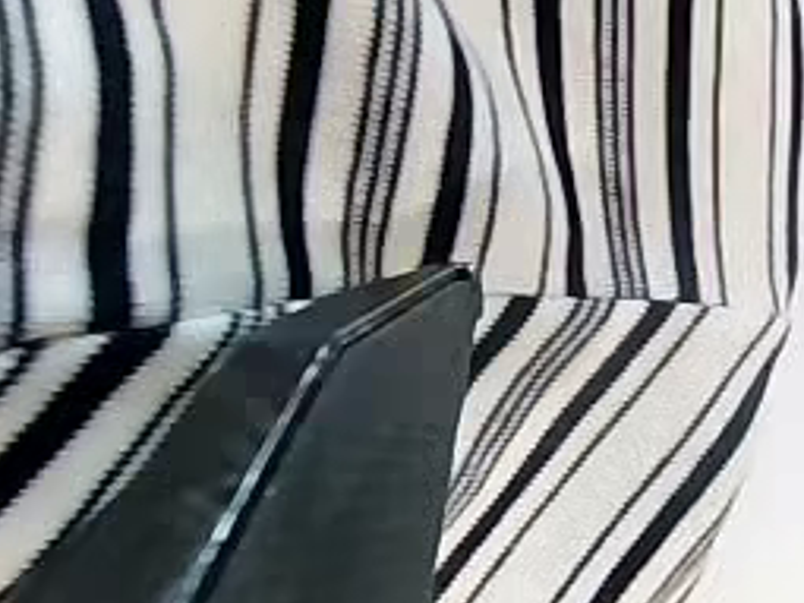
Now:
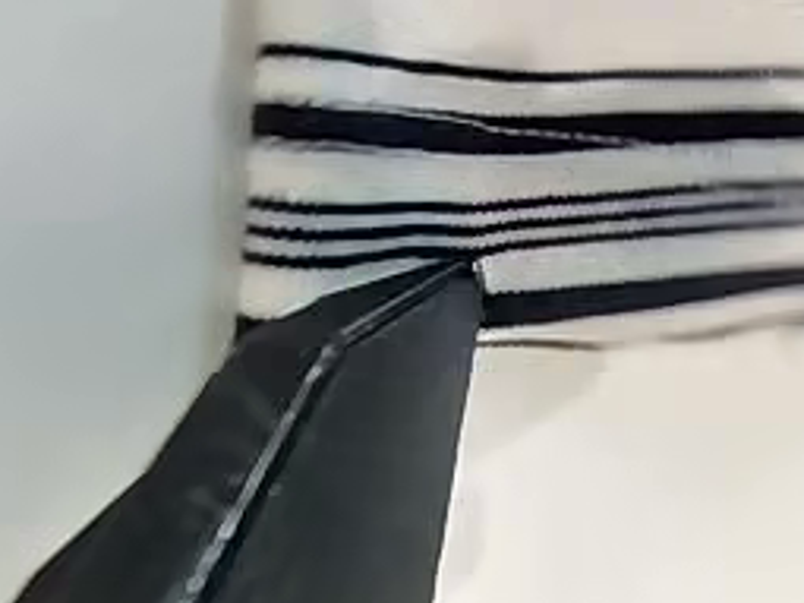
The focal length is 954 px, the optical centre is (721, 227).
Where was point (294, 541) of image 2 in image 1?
on the gripper
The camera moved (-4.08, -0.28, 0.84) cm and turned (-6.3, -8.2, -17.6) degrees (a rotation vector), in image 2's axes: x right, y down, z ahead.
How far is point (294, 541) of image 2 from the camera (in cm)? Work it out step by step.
Match in image 1: it moves with the camera, so can't triangulate
Estimated depth ≈ 6.3 cm
